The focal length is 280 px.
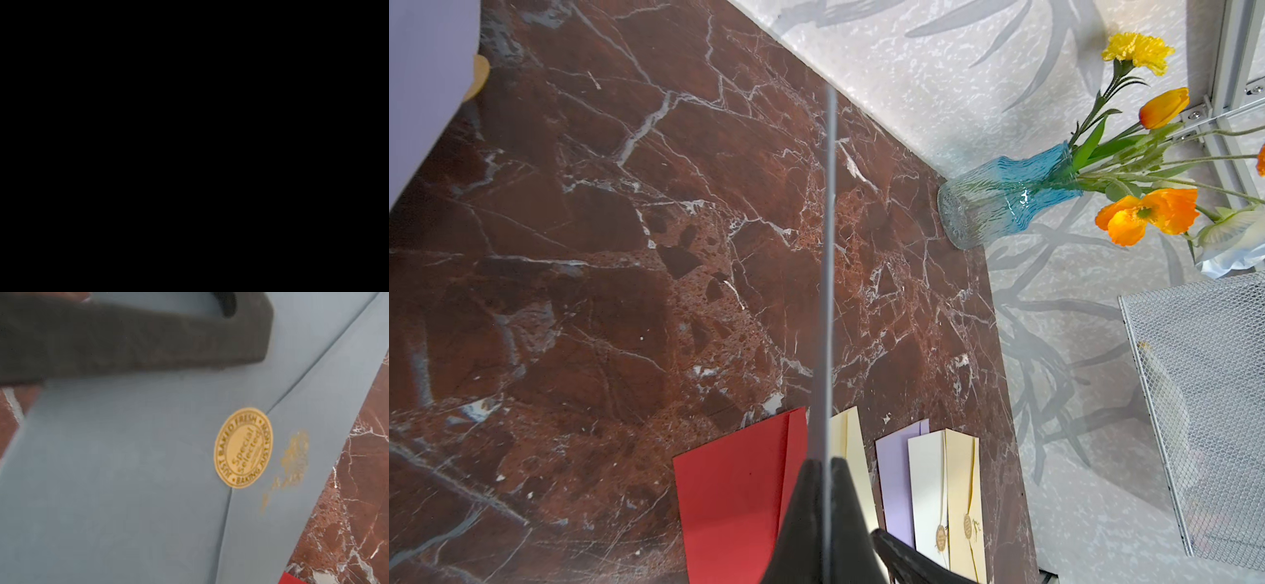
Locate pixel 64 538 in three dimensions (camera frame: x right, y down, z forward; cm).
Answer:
(-3.0, 2.2, 7.0)

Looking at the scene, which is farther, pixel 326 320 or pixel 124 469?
pixel 326 320

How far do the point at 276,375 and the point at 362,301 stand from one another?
56 millimetres

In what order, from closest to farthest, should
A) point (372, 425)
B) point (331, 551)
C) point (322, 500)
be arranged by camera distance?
point (331, 551) < point (322, 500) < point (372, 425)

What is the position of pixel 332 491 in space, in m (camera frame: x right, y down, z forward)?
(0.125, 0.045, 0.229)

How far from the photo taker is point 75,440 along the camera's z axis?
6.8cm

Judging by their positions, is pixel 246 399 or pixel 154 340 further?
pixel 246 399

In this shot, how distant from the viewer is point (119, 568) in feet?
0.252

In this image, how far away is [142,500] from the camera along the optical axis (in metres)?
0.077

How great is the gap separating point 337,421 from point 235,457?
55 millimetres

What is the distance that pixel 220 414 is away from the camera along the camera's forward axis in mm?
85

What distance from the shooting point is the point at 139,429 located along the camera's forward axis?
75mm

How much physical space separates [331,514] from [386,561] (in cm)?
5.8

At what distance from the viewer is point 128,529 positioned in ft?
0.251

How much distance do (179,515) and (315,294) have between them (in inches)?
3.32

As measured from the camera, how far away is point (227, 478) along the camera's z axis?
0.089 meters

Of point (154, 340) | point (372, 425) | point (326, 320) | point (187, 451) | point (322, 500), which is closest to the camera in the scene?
point (154, 340)

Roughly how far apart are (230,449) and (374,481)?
216 mm

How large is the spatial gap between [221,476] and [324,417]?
53mm

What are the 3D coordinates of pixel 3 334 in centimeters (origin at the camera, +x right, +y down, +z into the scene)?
(-2.4, -1.2, 4.3)

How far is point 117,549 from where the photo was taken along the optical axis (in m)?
0.076

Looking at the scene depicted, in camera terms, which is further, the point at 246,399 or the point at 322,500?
the point at 322,500

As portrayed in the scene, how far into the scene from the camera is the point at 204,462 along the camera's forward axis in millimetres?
84
